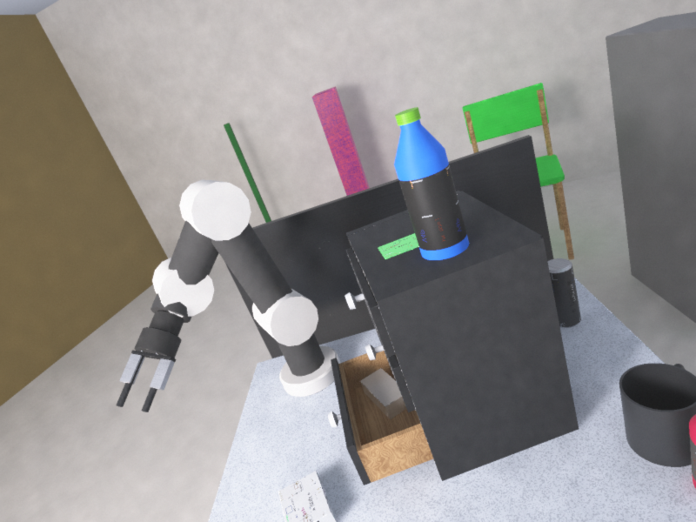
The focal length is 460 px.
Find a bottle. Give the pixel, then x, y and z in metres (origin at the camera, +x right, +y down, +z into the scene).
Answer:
(429,190), at (0.103, -0.090, 0.576)

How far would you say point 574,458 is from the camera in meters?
0.655

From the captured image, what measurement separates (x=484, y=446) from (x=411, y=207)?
0.377 meters

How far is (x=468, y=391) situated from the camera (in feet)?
2.100

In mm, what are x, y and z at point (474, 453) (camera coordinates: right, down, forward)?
(190, 289, 683)

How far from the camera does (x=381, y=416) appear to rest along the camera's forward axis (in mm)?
831

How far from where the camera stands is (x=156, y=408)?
2440mm

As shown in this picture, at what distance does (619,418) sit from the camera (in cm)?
68.8

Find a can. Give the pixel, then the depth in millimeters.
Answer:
[565,292], 870 millimeters

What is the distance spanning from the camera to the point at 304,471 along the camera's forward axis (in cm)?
80.3

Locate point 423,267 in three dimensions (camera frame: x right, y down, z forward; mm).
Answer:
(101, 9, 613)

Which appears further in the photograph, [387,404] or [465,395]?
[387,404]

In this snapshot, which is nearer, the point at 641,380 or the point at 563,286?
the point at 641,380

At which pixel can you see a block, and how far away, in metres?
[384,392], 0.837 metres

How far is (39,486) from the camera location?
216.5cm

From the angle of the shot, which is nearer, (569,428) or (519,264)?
(519,264)

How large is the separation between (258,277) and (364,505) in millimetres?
444

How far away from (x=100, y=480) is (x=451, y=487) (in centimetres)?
198.0

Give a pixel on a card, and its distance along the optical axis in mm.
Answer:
(398, 246), 703 mm

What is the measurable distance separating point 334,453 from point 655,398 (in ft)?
1.692

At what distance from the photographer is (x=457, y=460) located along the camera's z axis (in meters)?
0.683
